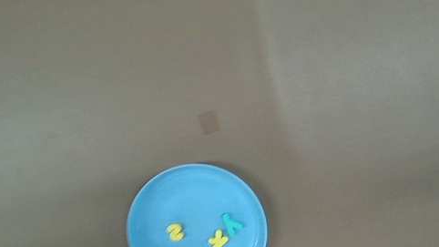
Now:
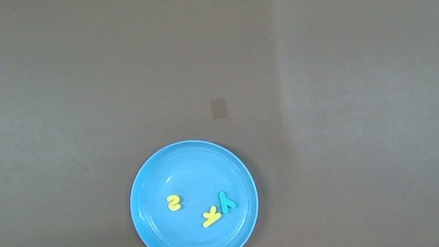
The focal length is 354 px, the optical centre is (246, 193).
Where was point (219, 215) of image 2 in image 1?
[226, 238]
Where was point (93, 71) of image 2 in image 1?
[62, 99]
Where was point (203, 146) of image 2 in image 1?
[198, 168]
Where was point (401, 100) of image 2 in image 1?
[413, 86]
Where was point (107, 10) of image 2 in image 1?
[65, 26]
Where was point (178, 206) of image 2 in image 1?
[180, 235]
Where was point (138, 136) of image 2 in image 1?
[125, 164]
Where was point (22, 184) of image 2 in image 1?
[10, 232]
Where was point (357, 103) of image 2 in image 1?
[363, 96]
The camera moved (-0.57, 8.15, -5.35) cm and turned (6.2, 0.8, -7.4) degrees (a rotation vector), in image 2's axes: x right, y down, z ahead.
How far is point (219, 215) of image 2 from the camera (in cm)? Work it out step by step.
Same point in image 1: (226, 238)
Lens distortion: small
Without the rotation = (226, 238) rotated by (-6.2, -0.8, 7.4) degrees = (212, 274)
Disparity in y = 274 − 215 = 59 px
Pixels from centre = 274 − 193 = 81 px
Depth = (focal length × move down − pixels from centre × move ahead) / disparity = (354 × 8.15 − 81 × (-5.35)) / 59 = (2885.1 − (-433.35)) / 59 = 3318.45 / 59 = 56.2 cm
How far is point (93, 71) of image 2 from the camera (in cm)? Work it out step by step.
Same point in image 1: (62, 99)
Lens distortion: small
Without the rotation = (62, 99) rotated by (-6.2, -0.8, 7.4) degrees = (72, 116)
Disparity in y = 116 − 71 = 45 px
Pixels from centre = 116 − 193 = -77 px
Depth = (focal length × move down − pixels from centre × move ahead) / disparity = (354 × 8.15 − (-77) × (-5.35)) / 45 = (2885.1 − 411.95) / 45 = 2473.15 / 45 = 55.0 cm
